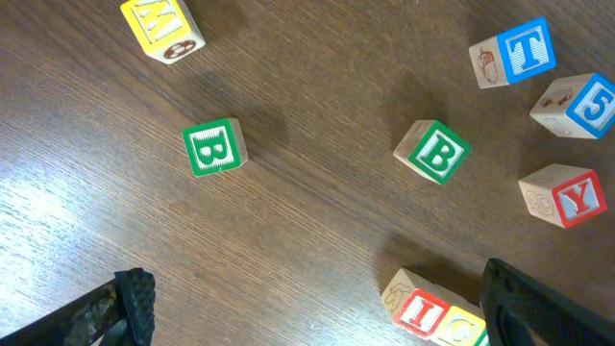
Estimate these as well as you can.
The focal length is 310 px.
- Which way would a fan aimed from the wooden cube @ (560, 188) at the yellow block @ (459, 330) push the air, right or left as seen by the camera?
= left
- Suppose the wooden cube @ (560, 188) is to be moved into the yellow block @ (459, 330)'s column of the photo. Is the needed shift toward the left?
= yes
